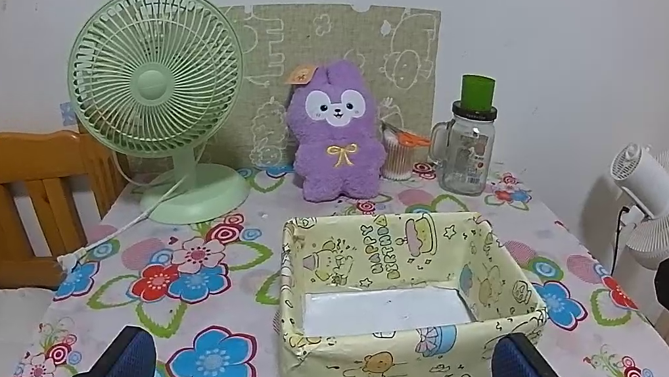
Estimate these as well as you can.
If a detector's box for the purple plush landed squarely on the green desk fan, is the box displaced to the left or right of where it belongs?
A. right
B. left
B.
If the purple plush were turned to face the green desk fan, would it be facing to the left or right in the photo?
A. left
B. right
A.
